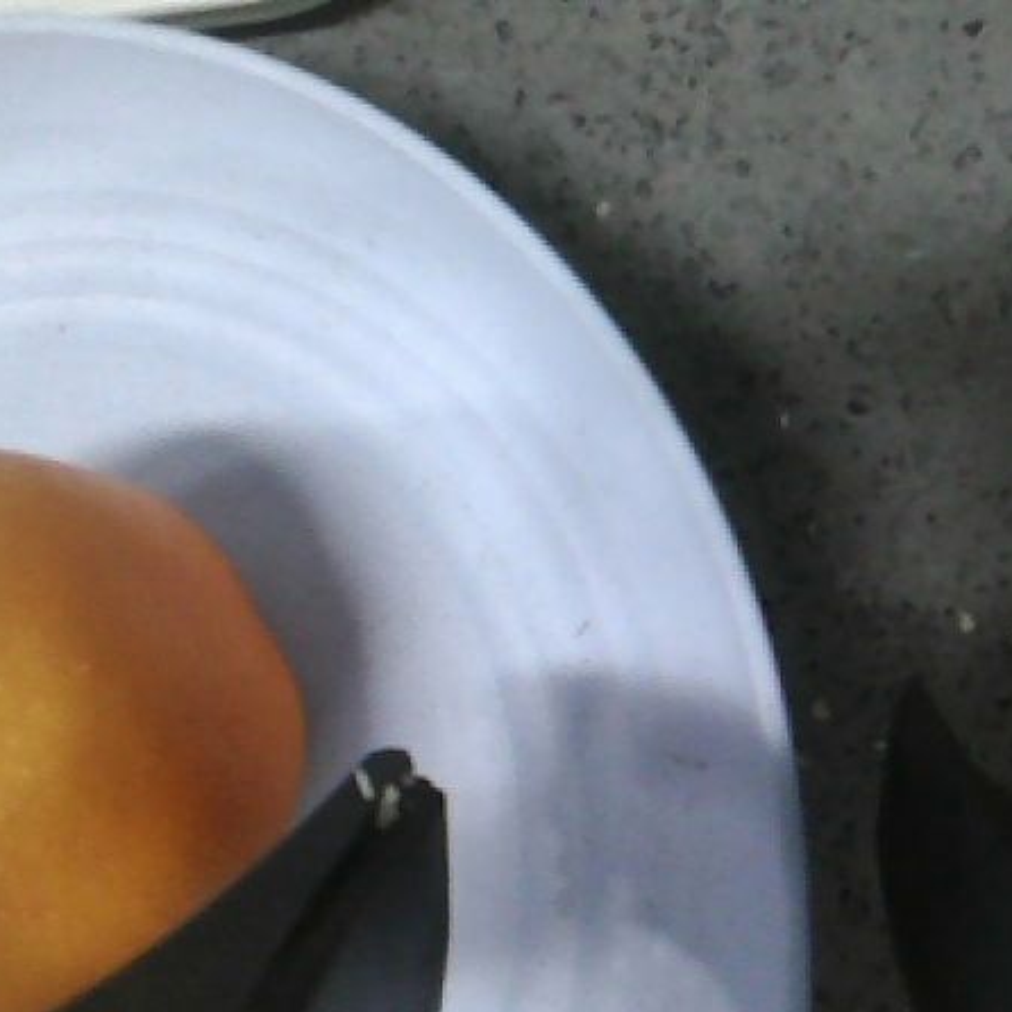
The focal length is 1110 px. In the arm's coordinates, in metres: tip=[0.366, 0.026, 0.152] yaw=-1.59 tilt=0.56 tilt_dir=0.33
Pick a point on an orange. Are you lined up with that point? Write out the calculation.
Orange: at (107, 709)
Spot straight below the gripper: (686, 811)
Gap right in the image ≈ -0.052 m
Gap up in the image ≈ 0.013 m
Image right, in the arm's axes = (cos(yaw), sin(yaw)) = (cos(-1.59), sin(-1.59)) = (-0.019, -1.000)
Image up, in the arm's axes = (-sin(yaw), cos(yaw)) = (1.000, -0.019)
Move = gap right * image right + gap up * image up = -0.052 * (-0.019, -1.000) + 0.013 * (1.000, -0.019) = (0.014, 0.052) m
Target = tip + move = (0.366, 0.026) + (0.014, 0.052) = (0.380, 0.078) m
Distance to move = sqrt(0.014^2 + 0.052^2) = 0.054 m
Lined up (within 0.02 m)? 0.054 >= 0.02, so no
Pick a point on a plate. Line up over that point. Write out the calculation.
Plate: at (203, 282)
Spot straight below the gripper: (686, 811)
Gap right in the image ≈ -0.068 m
Gap up in the image ≈ 0.074 m
Image right, in the arm's axes = (cos(yaw), sin(yaw)) = (cos(-1.59), sin(-1.59)) = (-0.019, -1.000)
Image up, in the arm's axes = (-sin(yaw), cos(yaw)) = (1.000, -0.019)
Move = gap right * image right + gap up * image up = -0.068 * (-0.019, -1.000) + 0.074 * (1.000, -0.019) = (0.075, 0.067) m
Target = tip + move = (0.366, 0.026) + (0.075, 0.067) = (0.441, 0.093) m
Distance to move = sqrt(0.075^2 + 0.067^2) = 0.101 m
Lined up to begin with (within 0.02 m)? 0.101 >= 0.02, so no
